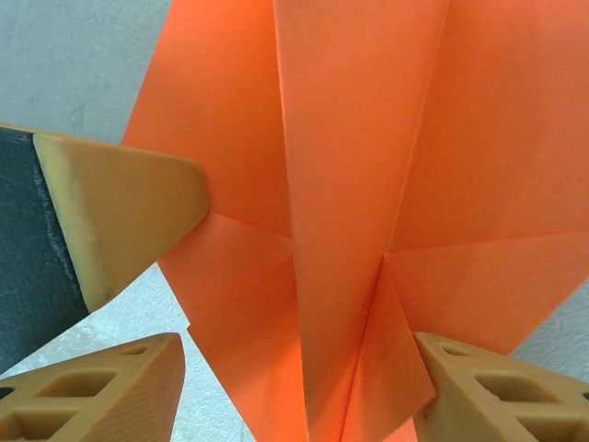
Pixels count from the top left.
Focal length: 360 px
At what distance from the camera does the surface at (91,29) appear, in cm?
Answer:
14 cm or so.
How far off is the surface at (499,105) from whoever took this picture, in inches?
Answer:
I'd estimate 3 in.
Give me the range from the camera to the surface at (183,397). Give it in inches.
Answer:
6 in, roughly.
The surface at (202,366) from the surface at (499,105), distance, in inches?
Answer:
My estimate is 5 in.
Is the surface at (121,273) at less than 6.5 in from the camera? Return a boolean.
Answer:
true
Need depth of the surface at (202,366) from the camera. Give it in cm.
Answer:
The camera is 14 cm from the surface at (202,366).
